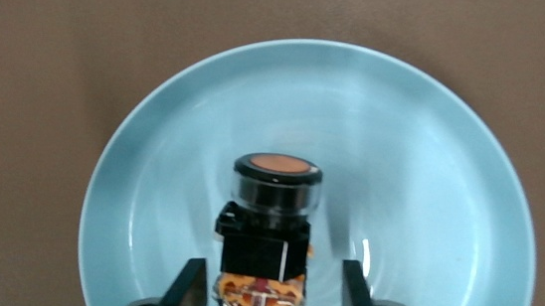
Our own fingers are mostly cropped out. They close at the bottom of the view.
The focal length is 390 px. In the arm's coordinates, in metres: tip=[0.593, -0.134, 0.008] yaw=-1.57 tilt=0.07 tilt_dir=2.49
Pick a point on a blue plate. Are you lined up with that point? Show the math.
Blue plate: at (443, 152)
Going straight down, the gripper lands at: (273, 291)
Offset right in the image ≈ 0.072 m
Offset up in the image ≈ 0.059 m
Image right, in the arm's axes = (cos(yaw), sin(yaw)) = (cos(-1.57), sin(-1.57)) = (0.001, -1.000)
Image up, in the arm's axes = (-sin(yaw), cos(yaw)) = (1.000, 0.001)
Move = offset right × image right + offset up × image up = 0.072 × (0.001, -1.000) + 0.059 × (1.000, 0.001) = (0.059, -0.072) m
Goal = tip + move = (0.593, -0.134) + (0.059, -0.072) = (0.652, -0.206) m
Distance to move = √(0.059² + (-0.072)²) = 0.093 m
Lined up (within 0.02 m)? 0.093 ≥ 0.02, so no
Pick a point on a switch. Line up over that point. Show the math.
Switch: at (268, 245)
Going straight down, the gripper lands at: (273, 291)
Offset right in the image ≈ 0.001 m
Offset up in the image ≈ 0.027 m
Image right, in the arm's axes = (cos(yaw), sin(yaw)) = (cos(-1.57), sin(-1.57)) = (0.001, -1.000)
Image up, in the arm's axes = (-sin(yaw), cos(yaw)) = (1.000, 0.001)
Move = offset right × image right + offset up × image up = 0.001 × (0.001, -1.000) + 0.027 × (1.000, 0.001) = (0.027, -0.001) m
Goal = tip + move = (0.593, -0.134) + (0.027, -0.001) = (0.620, -0.135) m
Distance to move = √(0.027² + (-0.001)²) = 0.027 m
Already lined up (within 0.02 m)? 0.027 ≥ 0.02, so no
